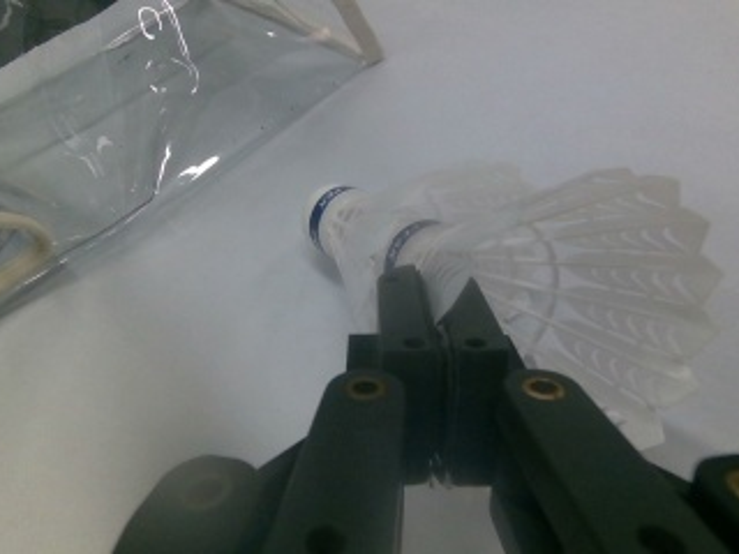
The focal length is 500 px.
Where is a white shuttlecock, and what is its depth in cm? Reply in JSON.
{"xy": [578, 252], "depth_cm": 12.2}
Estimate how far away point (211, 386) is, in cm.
16.5
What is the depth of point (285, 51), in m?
0.283
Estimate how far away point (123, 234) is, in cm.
22.3
